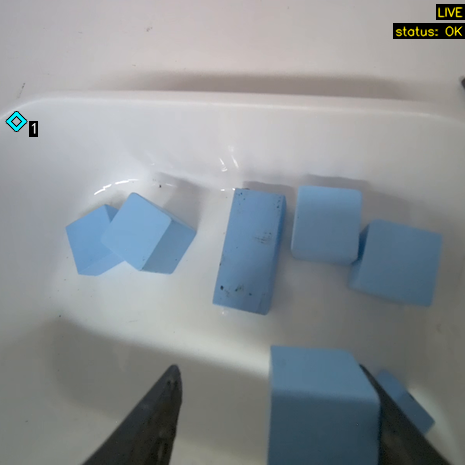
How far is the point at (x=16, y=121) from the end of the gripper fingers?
150 millimetres.
